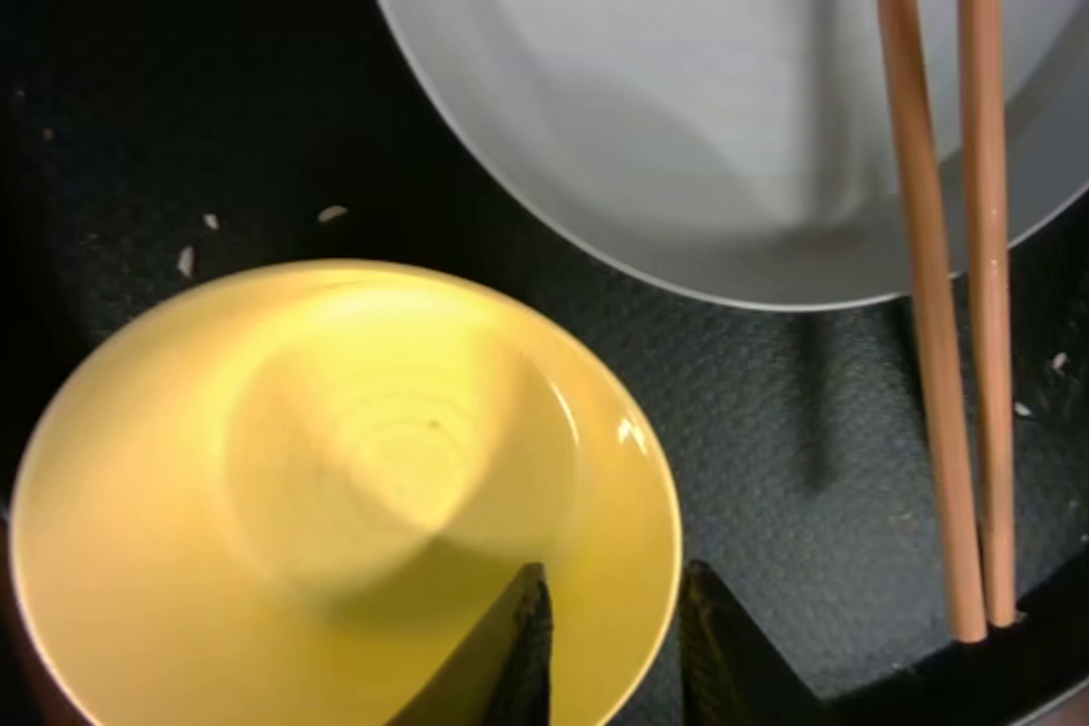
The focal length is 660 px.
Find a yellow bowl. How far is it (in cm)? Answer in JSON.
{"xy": [339, 440], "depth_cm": 16.1}
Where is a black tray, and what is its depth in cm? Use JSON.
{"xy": [178, 109], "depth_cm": 13.9}
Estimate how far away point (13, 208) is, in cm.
13.9
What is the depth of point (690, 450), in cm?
18.0
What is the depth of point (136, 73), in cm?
13.7
